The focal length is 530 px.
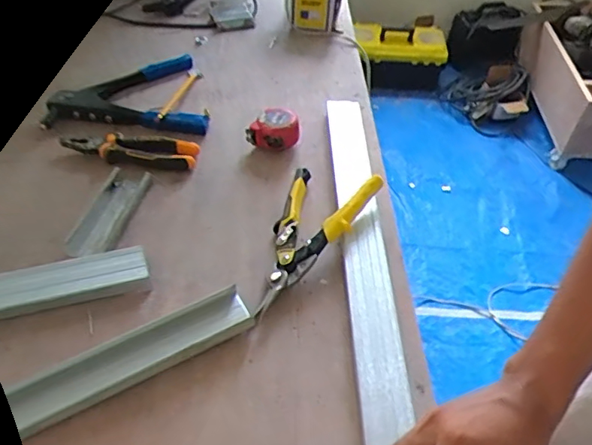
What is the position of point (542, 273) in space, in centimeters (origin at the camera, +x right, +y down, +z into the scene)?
(75.3, 15.7, 161.3)

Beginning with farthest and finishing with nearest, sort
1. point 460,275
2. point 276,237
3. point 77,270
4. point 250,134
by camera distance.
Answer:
point 460,275 > point 250,134 > point 276,237 > point 77,270

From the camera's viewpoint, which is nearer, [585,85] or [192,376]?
[192,376]

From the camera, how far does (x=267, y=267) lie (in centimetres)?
65.2

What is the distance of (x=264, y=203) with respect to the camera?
0.713m

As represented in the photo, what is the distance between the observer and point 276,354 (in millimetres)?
554

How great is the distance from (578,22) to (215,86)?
1.691 metres

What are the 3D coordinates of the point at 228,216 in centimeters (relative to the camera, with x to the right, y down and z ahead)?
(-8.9, -0.7, 68.9)

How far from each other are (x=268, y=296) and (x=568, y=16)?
1995 millimetres

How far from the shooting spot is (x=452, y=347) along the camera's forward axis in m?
1.408

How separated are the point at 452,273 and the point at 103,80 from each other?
113.7 cm

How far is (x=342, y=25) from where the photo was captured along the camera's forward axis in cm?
106.9

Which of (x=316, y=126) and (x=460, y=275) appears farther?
(x=460, y=275)

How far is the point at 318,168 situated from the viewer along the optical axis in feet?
2.509

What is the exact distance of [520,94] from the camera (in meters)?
2.099

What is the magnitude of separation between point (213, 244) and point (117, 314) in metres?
0.142

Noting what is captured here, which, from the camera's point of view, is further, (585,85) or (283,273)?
(585,85)

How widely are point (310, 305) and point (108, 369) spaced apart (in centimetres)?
22.2

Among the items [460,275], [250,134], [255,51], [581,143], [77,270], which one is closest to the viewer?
[77,270]

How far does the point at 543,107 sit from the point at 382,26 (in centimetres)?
70.6

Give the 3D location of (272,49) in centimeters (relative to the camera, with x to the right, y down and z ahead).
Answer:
(-4.7, -34.1, 104.6)

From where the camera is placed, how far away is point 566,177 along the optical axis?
1.941 m

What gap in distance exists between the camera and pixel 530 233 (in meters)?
1.729
